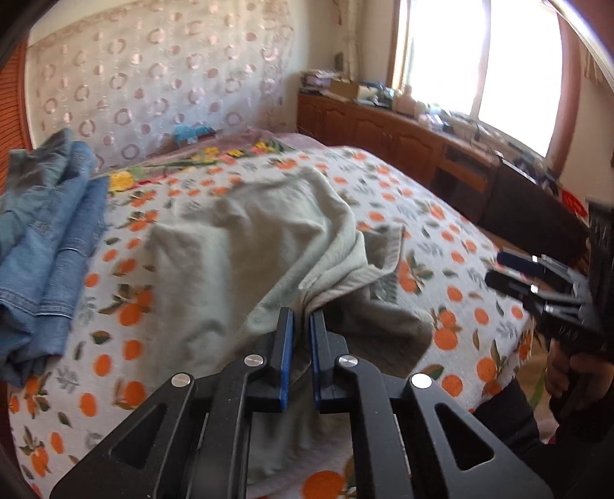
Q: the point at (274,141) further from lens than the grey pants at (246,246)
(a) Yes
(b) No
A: a
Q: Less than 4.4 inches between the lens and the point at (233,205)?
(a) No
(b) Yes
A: a
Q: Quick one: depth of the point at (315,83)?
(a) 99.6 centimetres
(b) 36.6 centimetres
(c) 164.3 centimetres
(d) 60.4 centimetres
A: c
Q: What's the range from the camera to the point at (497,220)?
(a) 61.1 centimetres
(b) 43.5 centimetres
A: a
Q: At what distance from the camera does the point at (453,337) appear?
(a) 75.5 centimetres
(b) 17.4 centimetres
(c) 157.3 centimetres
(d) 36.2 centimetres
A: b
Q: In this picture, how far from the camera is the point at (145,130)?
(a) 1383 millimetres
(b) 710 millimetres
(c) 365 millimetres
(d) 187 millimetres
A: a
